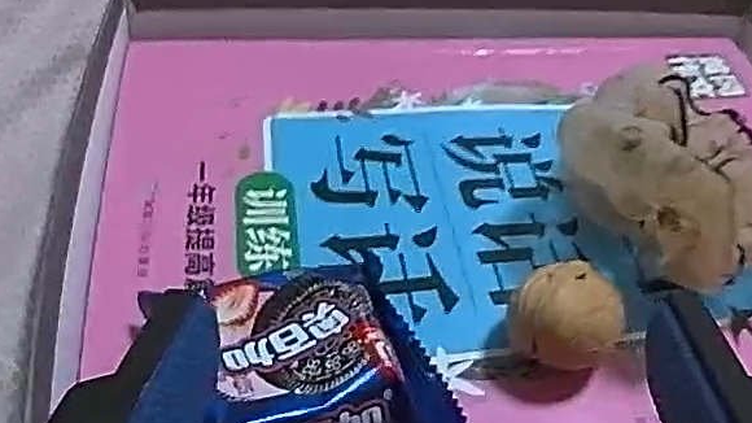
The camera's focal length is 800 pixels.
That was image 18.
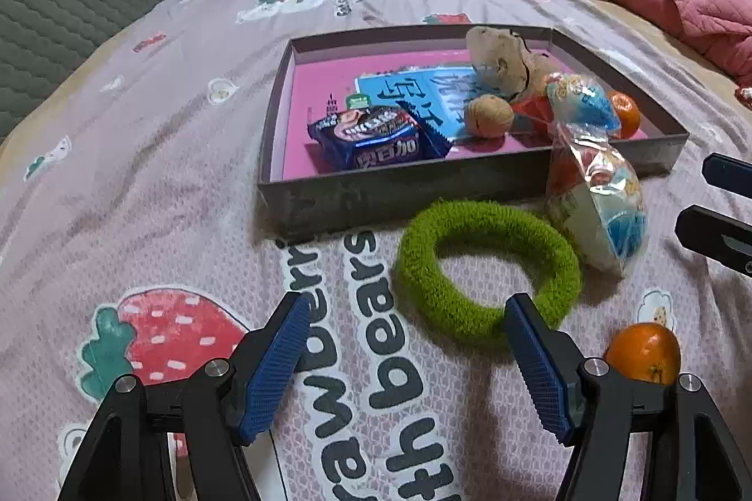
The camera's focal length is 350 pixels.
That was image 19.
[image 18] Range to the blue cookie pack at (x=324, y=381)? Roughly 179 mm
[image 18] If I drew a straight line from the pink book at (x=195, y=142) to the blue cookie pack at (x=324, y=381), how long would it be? Roughly 128 mm
